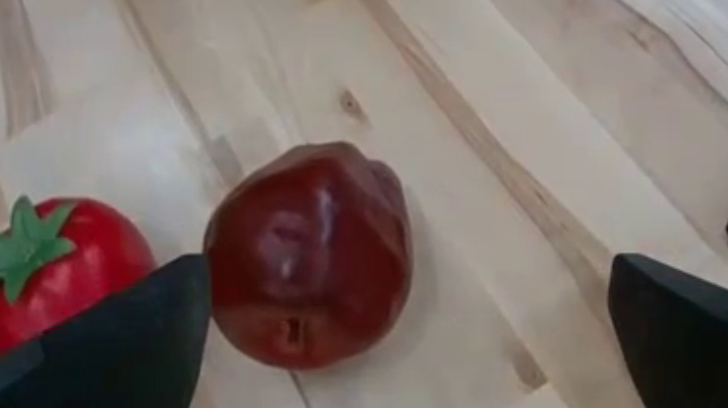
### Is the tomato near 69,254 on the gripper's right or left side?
Left.

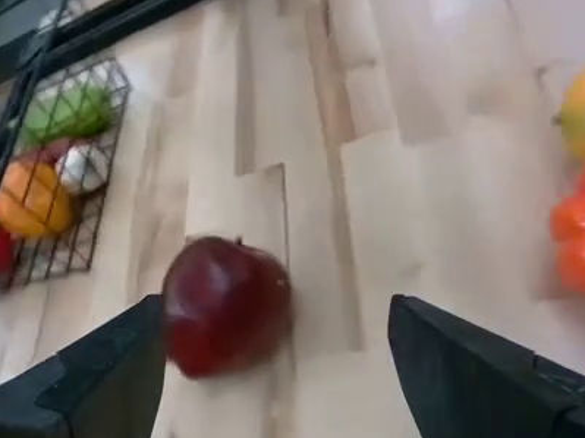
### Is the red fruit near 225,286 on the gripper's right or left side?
Left.

